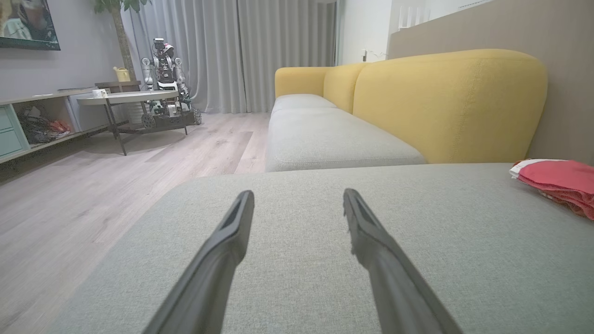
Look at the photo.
The camera's distance to point (461, 120) comes out to 703 mm.
In this image, the depth of point (230, 244) is roughly 76 mm.
The estimated depth of the low table at (125, 99) from the camera is 1774 mm.
The estimated distance from the low table at (125, 99) to point (263, 298) is 2168 mm.
The distance from the camera to point (402, 231) is 335 mm.
The distance of point (461, 120) from point (173, 118) is about 2855 mm.
From where the picture was taken, point (474, 19) is about 970 mm away.
